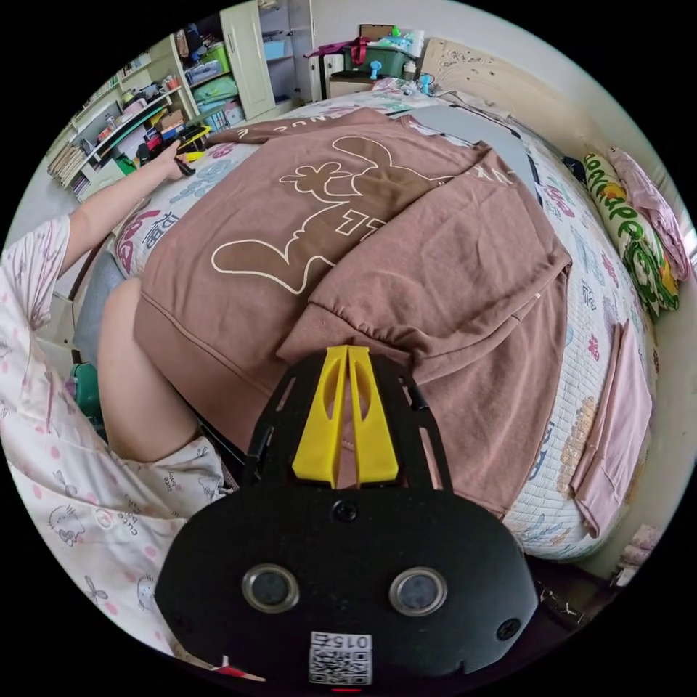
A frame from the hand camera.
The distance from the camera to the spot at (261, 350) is 25.8 centimetres.
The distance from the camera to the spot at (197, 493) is 32.8 centimetres.
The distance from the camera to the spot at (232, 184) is 34.8 centimetres.
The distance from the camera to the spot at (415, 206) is 29.2 centimetres.
